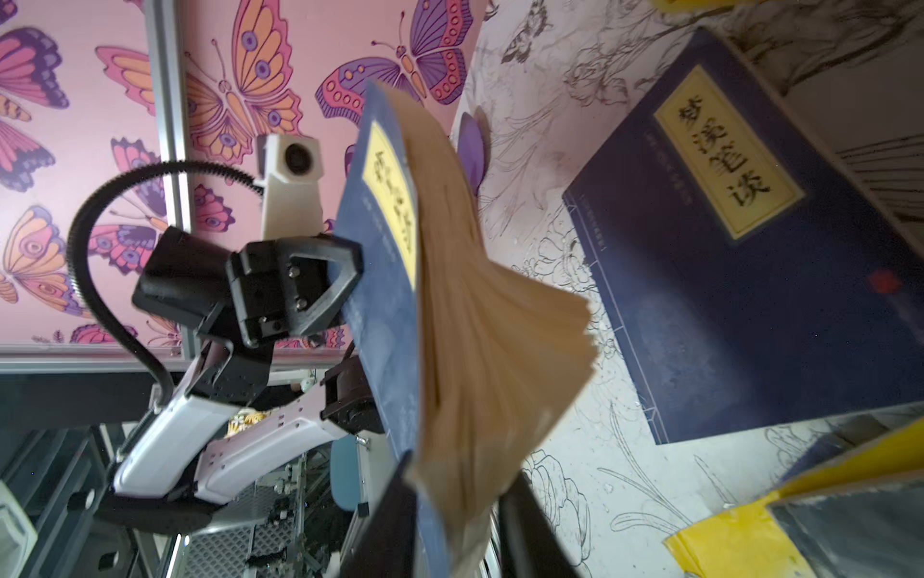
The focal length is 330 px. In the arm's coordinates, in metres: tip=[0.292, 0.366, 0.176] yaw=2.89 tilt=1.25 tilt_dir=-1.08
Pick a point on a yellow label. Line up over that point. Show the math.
Yellow label: at (749, 187)
Where the gripper would land: (725, 434)
Gap right in the image ~ 0.037 m
Gap up in the image ~ 0.106 m
Image right, in the arm's axes = (cos(yaw), sin(yaw)) = (cos(2.89), sin(2.89)) = (-0.969, 0.249)
Image up, in the arm's axes = (-sin(yaw), cos(yaw)) = (-0.249, -0.969)
Move = gap right * image right + gap up * image up = 0.037 * (-0.969, 0.249) + 0.106 * (-0.249, -0.969) = (-0.062, -0.094) m
Goal = tip + move = (0.292, 0.366) + (-0.062, -0.094) = (0.230, 0.272) m
Distance to move = sqrt((-0.062)**2 + (-0.094)**2) = 0.113 m
Lined up already (within 0.02 m)? 0.113 >= 0.02, so no
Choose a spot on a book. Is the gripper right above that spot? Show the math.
Book: at (758, 271)
Where the gripper would land: (725, 434)
Gap right in the image ~ 0.031 m
Gap up in the image ~ 0.068 m
Image right, in the arm's axes = (cos(yaw), sin(yaw)) = (cos(2.89), sin(2.89)) = (-0.969, 0.249)
Image up, in the arm's axes = (-sin(yaw), cos(yaw)) = (-0.249, -0.969)
Move = gap right * image right + gap up * image up = 0.031 * (-0.969, 0.249) + 0.068 * (-0.249, -0.969) = (-0.047, -0.058) m
Goal = tip + move = (0.292, 0.366) + (-0.047, -0.058) = (0.245, 0.308) m
Distance to move = sqrt((-0.047)**2 + (-0.058)**2) = 0.075 m
Lined up (within 0.02 m)? 0.075 >= 0.02, so no
